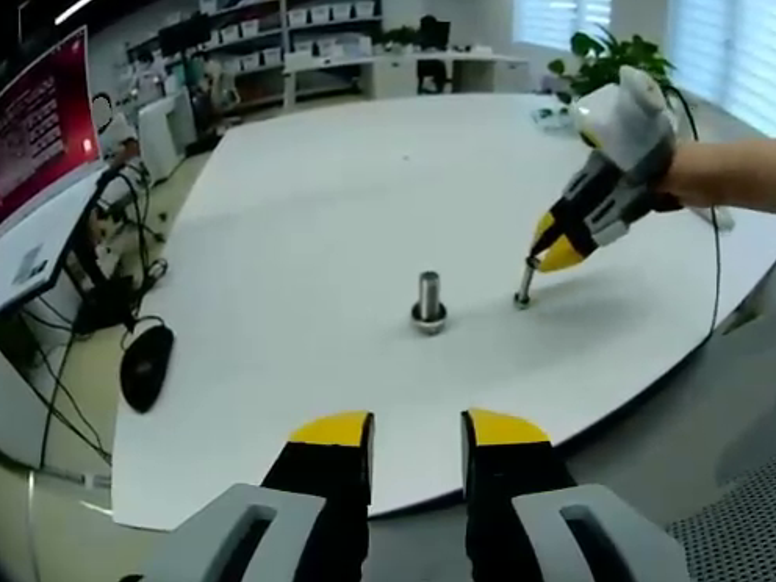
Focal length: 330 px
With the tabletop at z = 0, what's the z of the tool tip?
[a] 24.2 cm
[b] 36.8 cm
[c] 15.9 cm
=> [c] 15.9 cm
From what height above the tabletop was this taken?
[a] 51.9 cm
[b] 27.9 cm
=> [b] 27.9 cm
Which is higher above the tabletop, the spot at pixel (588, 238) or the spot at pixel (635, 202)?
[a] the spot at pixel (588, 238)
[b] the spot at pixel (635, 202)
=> [b] the spot at pixel (635, 202)
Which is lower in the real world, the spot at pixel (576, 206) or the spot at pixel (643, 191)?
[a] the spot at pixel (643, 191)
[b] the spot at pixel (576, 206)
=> [b] the spot at pixel (576, 206)
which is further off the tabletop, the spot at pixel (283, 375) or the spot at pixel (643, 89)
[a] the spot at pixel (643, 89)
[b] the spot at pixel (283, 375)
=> [a] the spot at pixel (643, 89)
